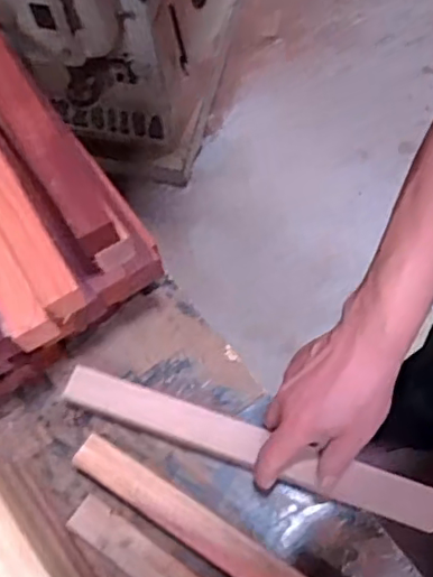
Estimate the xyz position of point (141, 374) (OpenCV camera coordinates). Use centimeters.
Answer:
(-6.8, 7.9, 58.4)

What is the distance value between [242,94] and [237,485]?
1268 millimetres

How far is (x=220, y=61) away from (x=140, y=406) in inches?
49.40

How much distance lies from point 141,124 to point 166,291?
97.0 cm

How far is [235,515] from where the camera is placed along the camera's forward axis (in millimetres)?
522

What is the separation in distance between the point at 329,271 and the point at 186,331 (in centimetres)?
85.4

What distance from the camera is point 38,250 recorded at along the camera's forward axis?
51.6 centimetres

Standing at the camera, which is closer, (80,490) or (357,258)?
(80,490)

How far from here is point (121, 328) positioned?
2.007 feet

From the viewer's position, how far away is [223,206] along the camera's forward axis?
1.476 m

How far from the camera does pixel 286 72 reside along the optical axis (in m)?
1.673

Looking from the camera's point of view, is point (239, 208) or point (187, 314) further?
point (239, 208)

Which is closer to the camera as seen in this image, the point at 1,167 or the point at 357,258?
the point at 1,167

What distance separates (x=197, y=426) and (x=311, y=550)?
0.452ft

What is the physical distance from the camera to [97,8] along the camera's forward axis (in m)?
1.157

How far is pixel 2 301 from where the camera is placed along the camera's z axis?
19.73 inches

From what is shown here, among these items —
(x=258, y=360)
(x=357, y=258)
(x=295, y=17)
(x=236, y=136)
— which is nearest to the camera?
(x=258, y=360)

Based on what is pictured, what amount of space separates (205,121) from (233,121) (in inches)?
2.75

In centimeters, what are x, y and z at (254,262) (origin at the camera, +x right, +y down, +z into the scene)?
(8.3, -5.5, 141.9)

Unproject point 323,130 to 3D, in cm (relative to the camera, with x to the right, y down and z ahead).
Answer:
(25.6, -37.4, 156.2)

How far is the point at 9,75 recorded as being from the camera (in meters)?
0.548

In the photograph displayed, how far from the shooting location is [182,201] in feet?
4.845

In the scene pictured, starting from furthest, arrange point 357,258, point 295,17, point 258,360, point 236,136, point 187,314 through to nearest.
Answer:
1. point 295,17
2. point 236,136
3. point 357,258
4. point 258,360
5. point 187,314
